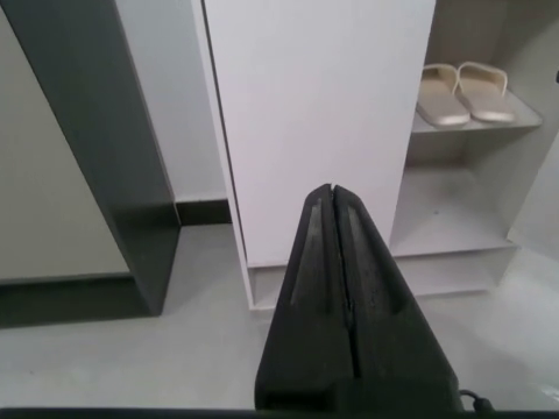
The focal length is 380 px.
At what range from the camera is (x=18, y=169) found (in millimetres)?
454

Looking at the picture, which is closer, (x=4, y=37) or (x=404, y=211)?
(x=4, y=37)

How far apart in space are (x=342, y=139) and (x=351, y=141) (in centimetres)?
1.1

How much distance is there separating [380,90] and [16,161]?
41.6 centimetres

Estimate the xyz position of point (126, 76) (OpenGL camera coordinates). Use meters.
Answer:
(-0.232, 0.203, -0.594)

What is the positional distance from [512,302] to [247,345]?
1.529ft

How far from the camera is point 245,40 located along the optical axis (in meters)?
0.372

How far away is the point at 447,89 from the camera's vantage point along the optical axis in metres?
0.554

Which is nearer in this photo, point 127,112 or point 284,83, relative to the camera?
point 284,83

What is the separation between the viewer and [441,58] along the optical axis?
63.3cm

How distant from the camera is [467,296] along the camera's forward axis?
0.658 m

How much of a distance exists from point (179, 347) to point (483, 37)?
2.323 ft

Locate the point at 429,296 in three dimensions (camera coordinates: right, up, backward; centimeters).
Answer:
(26.9, -15.6, -66.4)

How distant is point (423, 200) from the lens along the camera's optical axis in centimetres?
66.2

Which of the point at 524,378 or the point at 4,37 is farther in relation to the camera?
the point at 524,378

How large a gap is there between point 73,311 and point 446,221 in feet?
2.087

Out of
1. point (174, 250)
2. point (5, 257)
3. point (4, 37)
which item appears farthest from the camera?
point (174, 250)

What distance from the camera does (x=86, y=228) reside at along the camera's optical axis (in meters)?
0.517

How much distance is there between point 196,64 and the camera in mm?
629

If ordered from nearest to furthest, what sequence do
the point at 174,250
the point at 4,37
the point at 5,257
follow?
1. the point at 4,37
2. the point at 5,257
3. the point at 174,250

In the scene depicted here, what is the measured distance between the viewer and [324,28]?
14.44 inches

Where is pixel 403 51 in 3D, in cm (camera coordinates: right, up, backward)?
(12.8, 16.2, -38.4)

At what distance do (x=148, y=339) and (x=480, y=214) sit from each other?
1.940 feet
